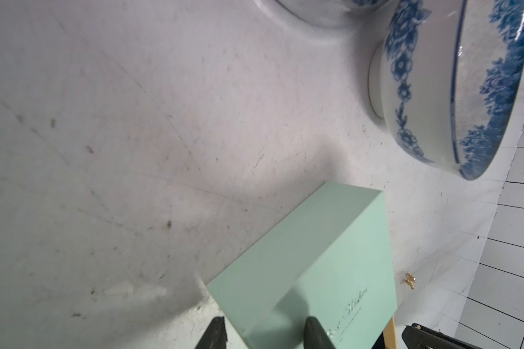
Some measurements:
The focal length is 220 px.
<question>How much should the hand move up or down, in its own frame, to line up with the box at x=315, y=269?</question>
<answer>2.4 cm up</answer>
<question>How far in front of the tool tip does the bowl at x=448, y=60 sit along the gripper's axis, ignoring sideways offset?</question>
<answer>3.7 cm</answer>
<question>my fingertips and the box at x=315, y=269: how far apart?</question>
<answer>3.5 cm</answer>
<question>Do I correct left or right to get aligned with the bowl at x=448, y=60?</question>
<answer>Right</answer>
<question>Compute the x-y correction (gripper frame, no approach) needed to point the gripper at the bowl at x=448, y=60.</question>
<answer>7.5 cm to the right, 9.4 cm up</answer>
